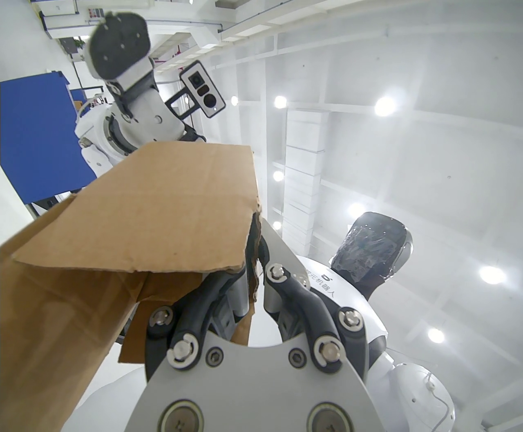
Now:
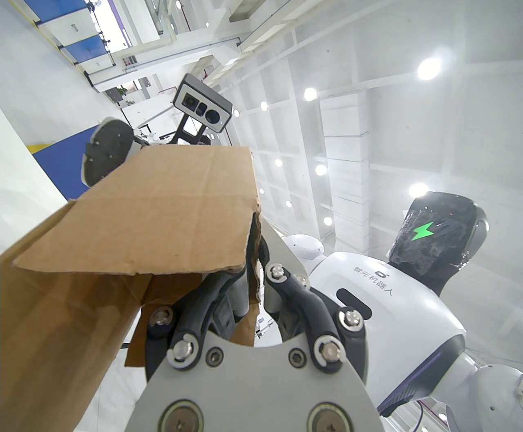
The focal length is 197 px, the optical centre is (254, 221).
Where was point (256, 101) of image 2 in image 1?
[227, 94]
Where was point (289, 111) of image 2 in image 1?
[258, 112]
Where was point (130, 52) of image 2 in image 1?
[99, 5]
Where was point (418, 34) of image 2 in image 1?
[383, 73]
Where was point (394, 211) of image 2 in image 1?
[334, 225]
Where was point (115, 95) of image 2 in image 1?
[69, 46]
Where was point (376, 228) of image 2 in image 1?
[317, 238]
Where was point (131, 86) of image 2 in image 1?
hidden
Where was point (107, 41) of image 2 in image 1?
out of view
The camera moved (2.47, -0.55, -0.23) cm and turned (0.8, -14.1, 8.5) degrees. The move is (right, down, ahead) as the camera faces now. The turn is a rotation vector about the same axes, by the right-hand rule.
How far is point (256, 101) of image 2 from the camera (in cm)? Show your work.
Match in image 1: (227, 94)
Lens distortion: small
With the camera's turn undone = (227, 94) rotated by (-0.8, 14.1, -8.5) degrees = (258, 101)
Disparity in x = 258 - 256 = 2 px, too small to triangulate
Depth by eye ≈ 593.0 cm
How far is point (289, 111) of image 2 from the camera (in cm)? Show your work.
Match in image 1: (258, 112)
Lens distortion: small
With the camera's turn undone = (258, 112) rotated by (-0.8, 14.1, -8.5) degrees = (291, 110)
Disparity in x = 291 - 289 = 2 px, too small to triangulate
Depth by eye ≈ 504.5 cm
